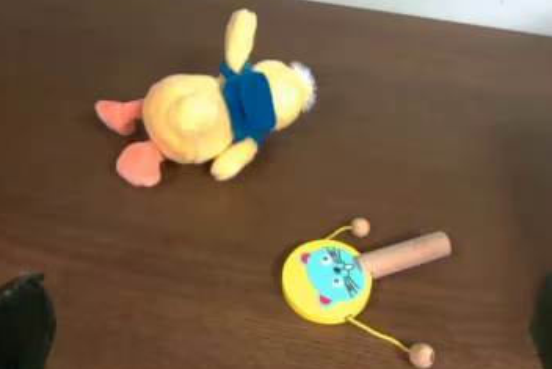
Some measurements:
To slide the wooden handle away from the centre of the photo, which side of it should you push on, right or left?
left
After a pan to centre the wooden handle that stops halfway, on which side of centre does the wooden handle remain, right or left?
right
